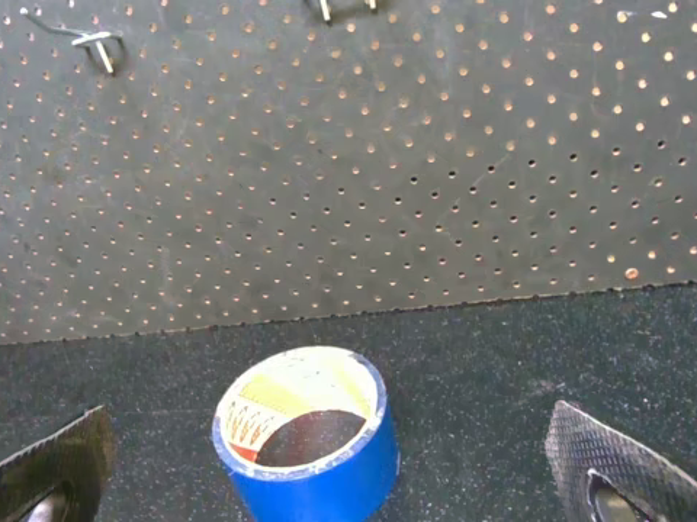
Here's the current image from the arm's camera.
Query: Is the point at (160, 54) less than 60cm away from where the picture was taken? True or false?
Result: True.
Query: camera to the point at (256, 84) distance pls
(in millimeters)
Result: Approximately 315mm.
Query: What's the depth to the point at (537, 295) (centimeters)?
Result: It's 35.8cm away.
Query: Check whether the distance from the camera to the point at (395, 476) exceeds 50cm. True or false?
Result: False.
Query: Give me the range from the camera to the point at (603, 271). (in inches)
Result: 13.5in.
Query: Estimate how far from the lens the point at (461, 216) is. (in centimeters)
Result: I'd say 33.8cm.
